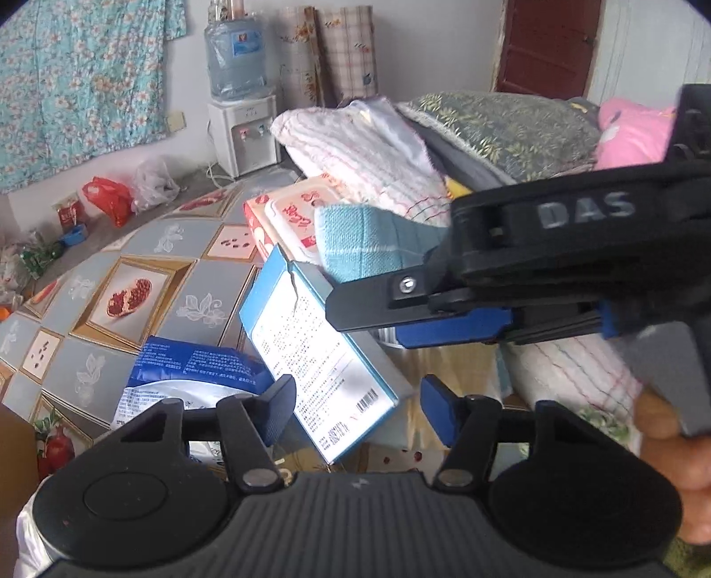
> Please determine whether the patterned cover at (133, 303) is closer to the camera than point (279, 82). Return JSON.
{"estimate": true}
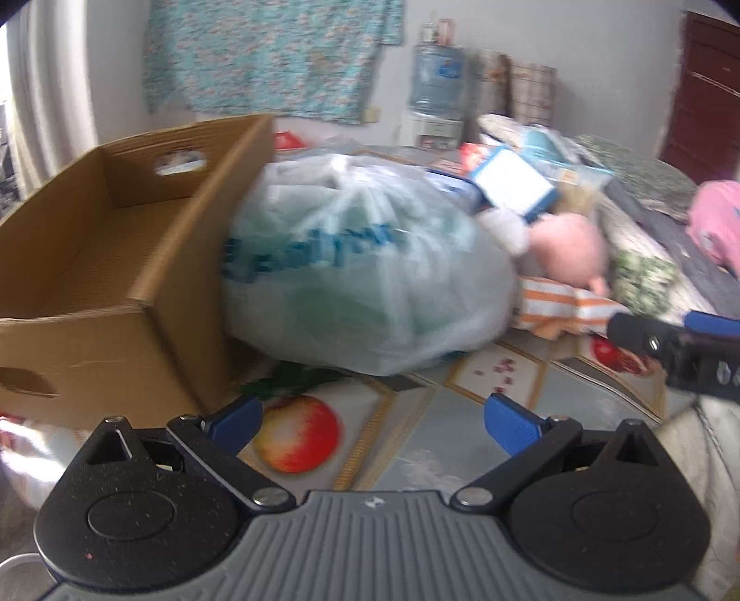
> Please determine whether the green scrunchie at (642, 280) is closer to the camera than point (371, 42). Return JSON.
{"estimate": true}
